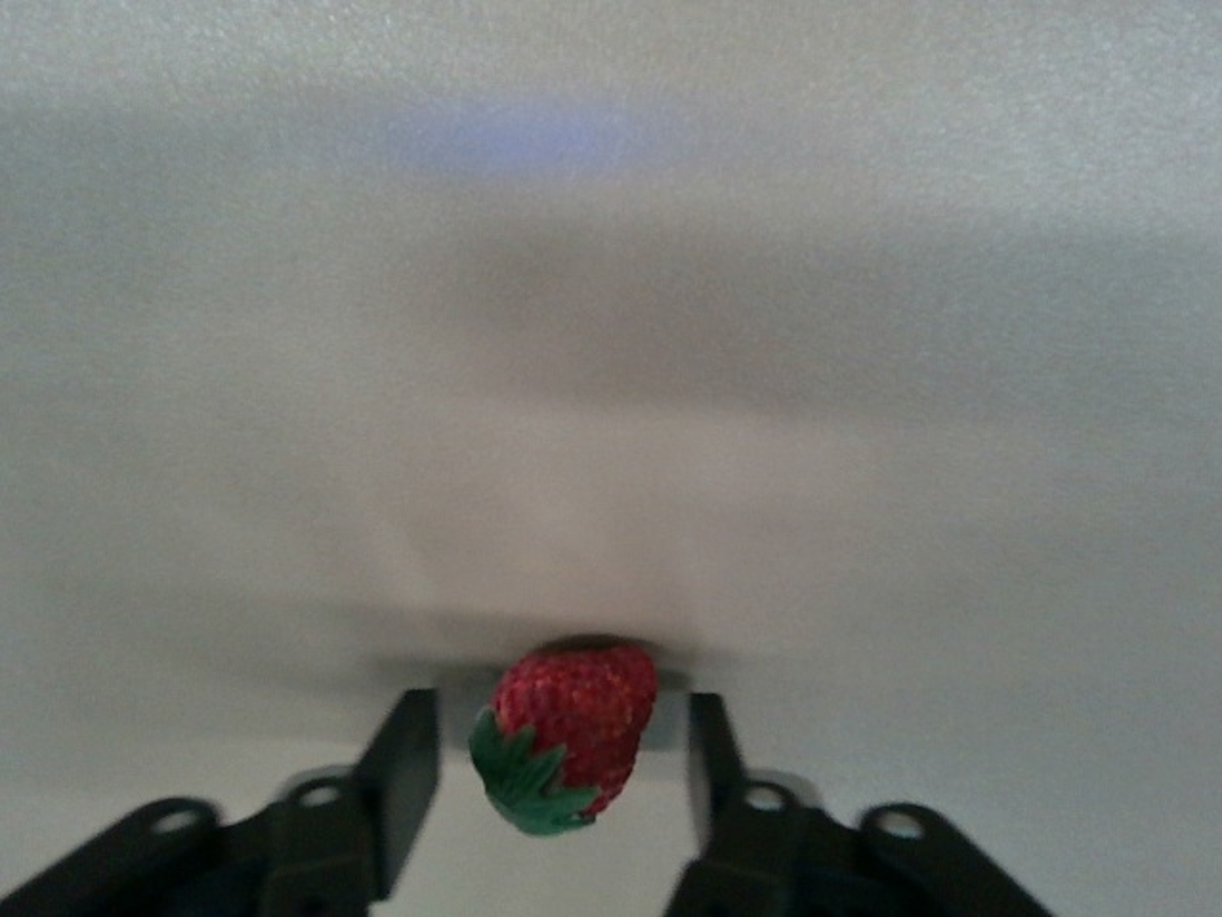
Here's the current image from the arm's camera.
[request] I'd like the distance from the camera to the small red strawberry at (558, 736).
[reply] That's 13 centimetres.
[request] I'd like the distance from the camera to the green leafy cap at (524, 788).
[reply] That's 13 centimetres.
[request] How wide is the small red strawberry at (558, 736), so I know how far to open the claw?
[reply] Best guess: 3 centimetres.
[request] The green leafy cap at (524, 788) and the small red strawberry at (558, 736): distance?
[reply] They're about 1 centimetre apart.
